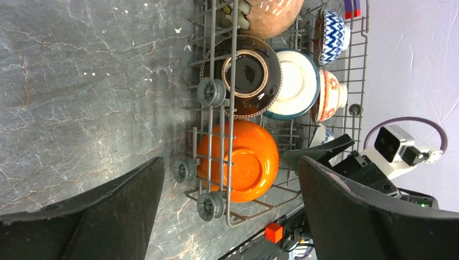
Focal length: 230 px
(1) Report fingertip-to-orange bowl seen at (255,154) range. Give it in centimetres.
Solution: 13.7 centimeters
